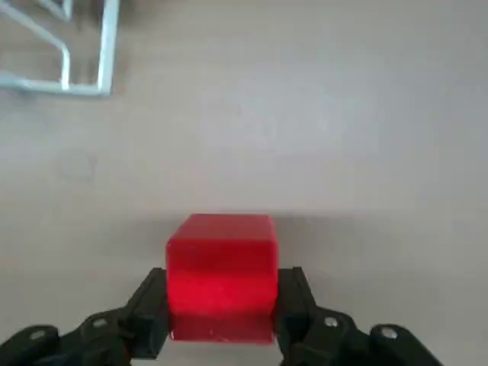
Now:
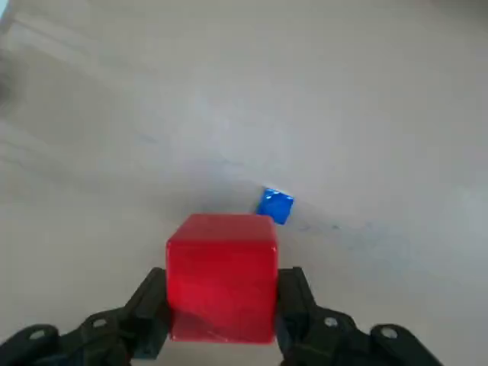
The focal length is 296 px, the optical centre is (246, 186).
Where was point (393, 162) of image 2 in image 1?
out of view
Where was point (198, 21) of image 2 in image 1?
out of view
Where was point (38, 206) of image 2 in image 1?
[275, 113]
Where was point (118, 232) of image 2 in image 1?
[411, 107]
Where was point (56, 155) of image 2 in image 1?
[277, 25]
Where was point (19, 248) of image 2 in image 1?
[267, 187]
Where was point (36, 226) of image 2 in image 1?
[281, 144]
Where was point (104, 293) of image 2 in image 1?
[419, 212]
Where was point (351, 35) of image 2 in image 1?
out of view
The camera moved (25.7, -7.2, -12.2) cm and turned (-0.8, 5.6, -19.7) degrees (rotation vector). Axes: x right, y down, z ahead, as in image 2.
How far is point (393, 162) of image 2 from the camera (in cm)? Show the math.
In image 1: out of view, so can't triangulate
Depth by eye ≈ 34.2 cm
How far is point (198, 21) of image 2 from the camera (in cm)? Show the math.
In image 1: out of view, so can't triangulate
Depth by eye ≈ 33.0 cm
